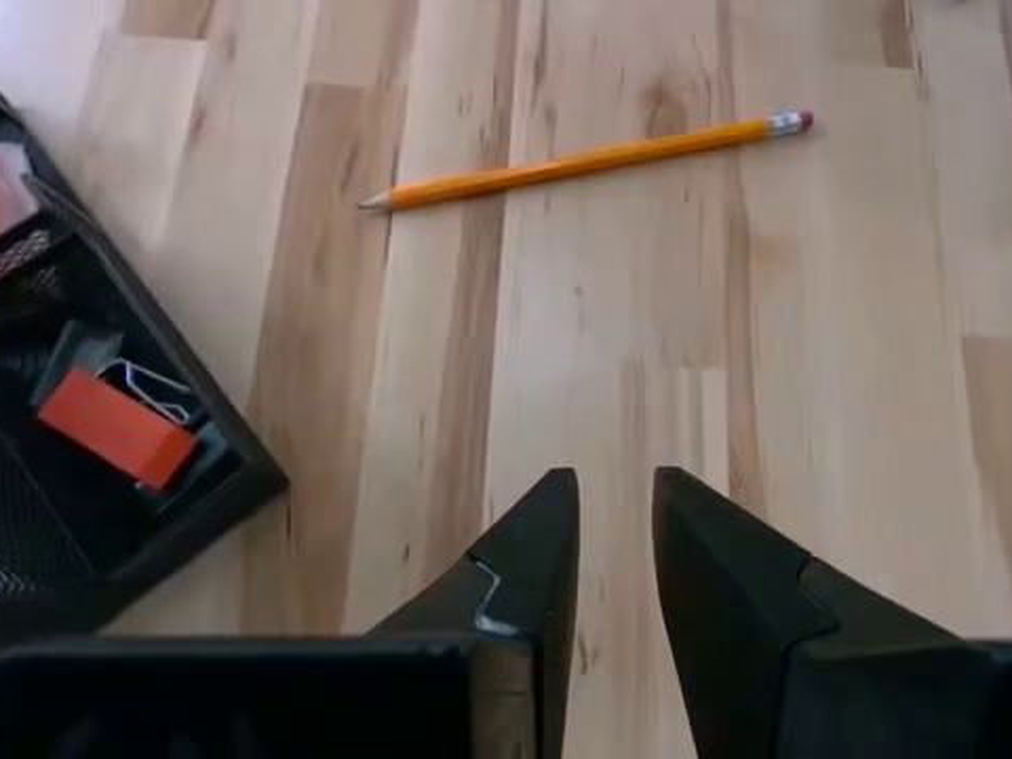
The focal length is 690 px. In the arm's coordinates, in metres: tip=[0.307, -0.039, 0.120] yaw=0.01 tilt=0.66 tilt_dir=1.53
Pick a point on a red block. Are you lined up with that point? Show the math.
Red block: at (114, 429)
Going straight down, the gripper lands at: (580, 560)
Gap right in the image ≈ -0.156 m
Gap up in the image ≈ 0.039 m
Image right, in the arm's axes = (cos(yaw), sin(yaw)) = (cos(0.01), sin(0.01)) = (1.000, 0.010)
Image up, in the arm's axes = (-sin(yaw), cos(yaw)) = (-0.010, 1.000)
Move = gap right · image right + gap up · image up = -0.156 · (1.000, 0.010) + 0.039 · (-0.010, 1.000) = (-0.156, 0.037) m
Goal = tip + move = (0.307, -0.039) + (-0.156, 0.037) = (0.151, -0.002) m
Length of the move = √((-0.156)² + 0.037²) = 0.160 m
Lined up (within 0.02 m)? 0.160 ≥ 0.02, so no
